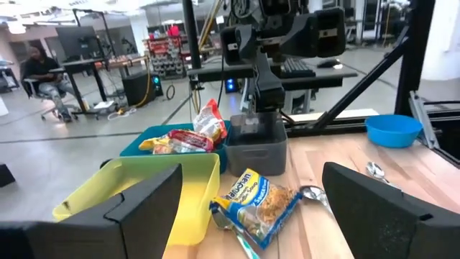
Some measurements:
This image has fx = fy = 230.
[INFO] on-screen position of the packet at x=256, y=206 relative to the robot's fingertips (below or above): below
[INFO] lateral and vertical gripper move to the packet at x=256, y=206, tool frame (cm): right by 2.7, down by 18.0
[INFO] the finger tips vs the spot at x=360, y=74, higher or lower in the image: lower
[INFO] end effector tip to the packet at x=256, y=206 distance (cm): 27.7
